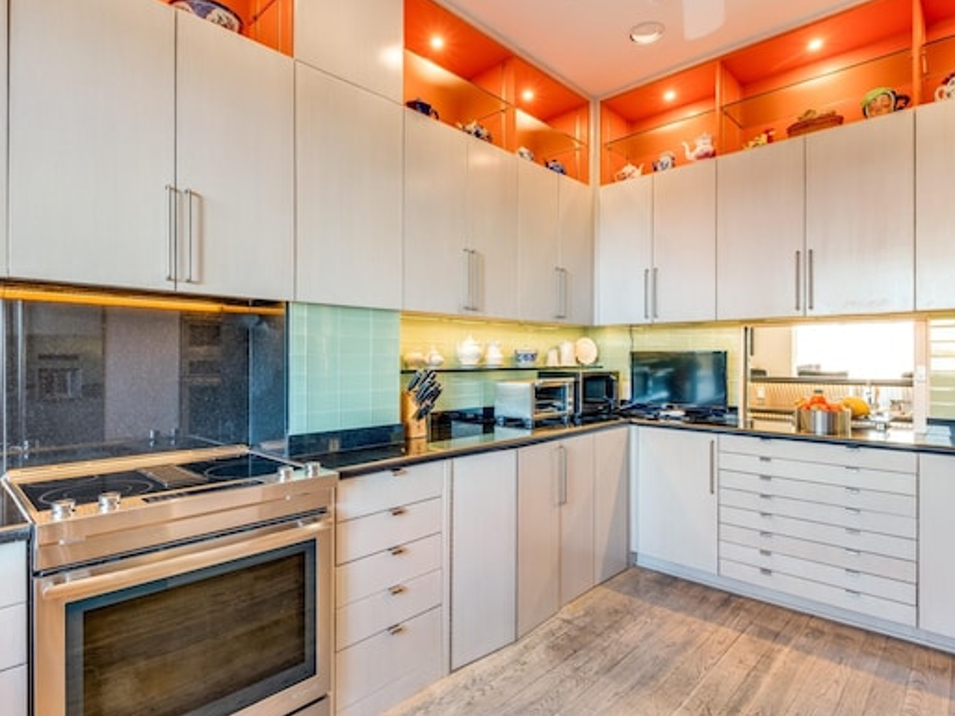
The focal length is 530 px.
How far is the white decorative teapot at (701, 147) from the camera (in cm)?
326.0
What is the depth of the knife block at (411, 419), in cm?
257.6
